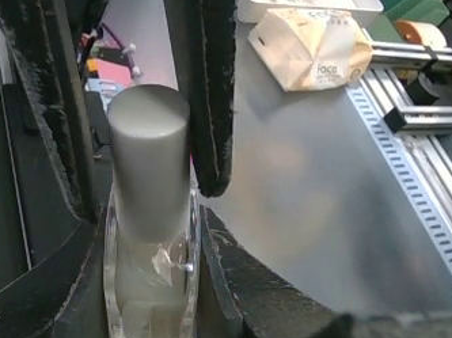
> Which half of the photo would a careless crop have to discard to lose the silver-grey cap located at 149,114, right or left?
left
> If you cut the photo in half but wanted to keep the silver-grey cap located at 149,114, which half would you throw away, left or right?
right
